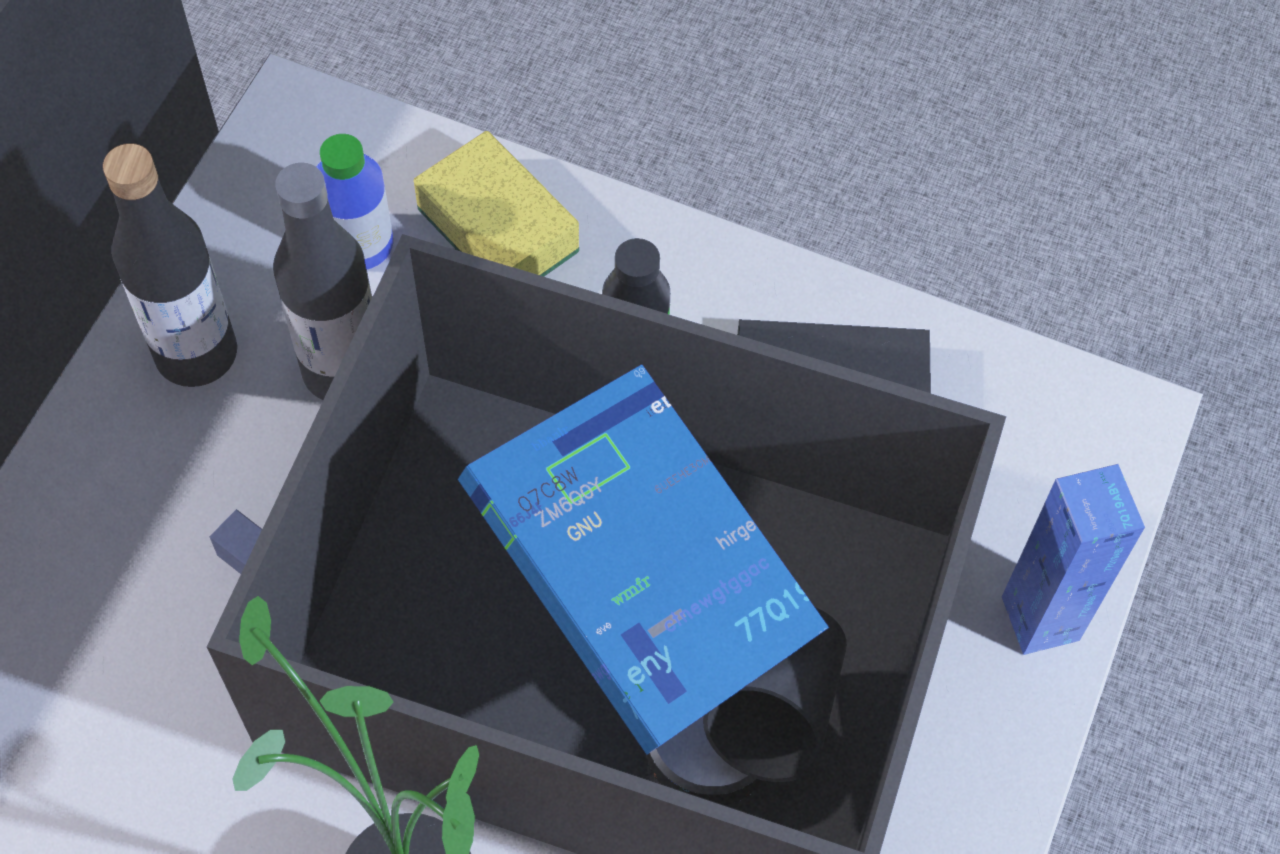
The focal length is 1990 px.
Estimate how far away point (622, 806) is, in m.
1.145
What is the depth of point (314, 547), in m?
1.271
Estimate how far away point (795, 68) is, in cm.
264.1
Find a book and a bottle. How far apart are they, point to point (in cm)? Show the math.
Book: pixel (642, 556), depth ≈ 118.4 cm
Bottle: pixel (317, 277), depth ≈ 127.9 cm
Gap across the image ≈ 27.1 cm
Depth gap = 127.9 − 118.4 = 9.5 cm
Straight-line distance = √(gap across the image² + depth gap²) = √(27.1² + 9.5²) = 28.7 cm
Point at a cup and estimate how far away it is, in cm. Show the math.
Location: (772, 724)
Opposite edges: (733, 766), (843, 659)
Size in the image = √((843 − 733)² + (766 − 659)²) = 153 px
Real size ≈ 9.6 cm
Depth = focal length × real size / size in the image = 1990 × 9.6 / 153 = 124.9 cm
